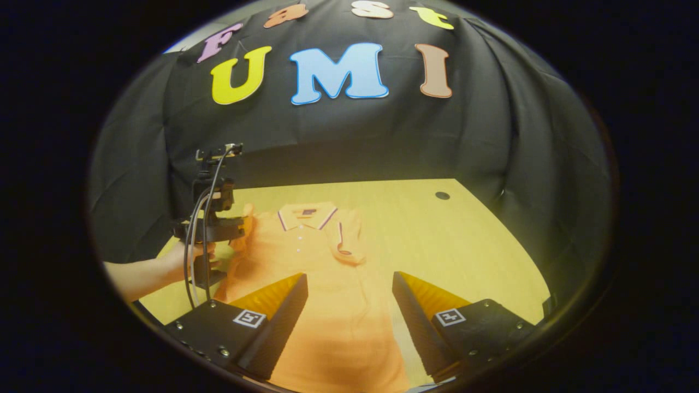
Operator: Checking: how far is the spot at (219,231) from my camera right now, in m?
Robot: Approximately 0.214 metres
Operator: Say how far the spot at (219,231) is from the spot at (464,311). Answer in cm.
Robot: Approximately 30.9 centimetres
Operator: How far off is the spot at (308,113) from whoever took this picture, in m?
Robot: Approximately 0.541 metres
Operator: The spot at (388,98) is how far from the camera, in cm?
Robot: Approximately 51.1 centimetres
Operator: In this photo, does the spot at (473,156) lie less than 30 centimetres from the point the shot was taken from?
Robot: No
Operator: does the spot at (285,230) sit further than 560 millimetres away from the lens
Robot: No
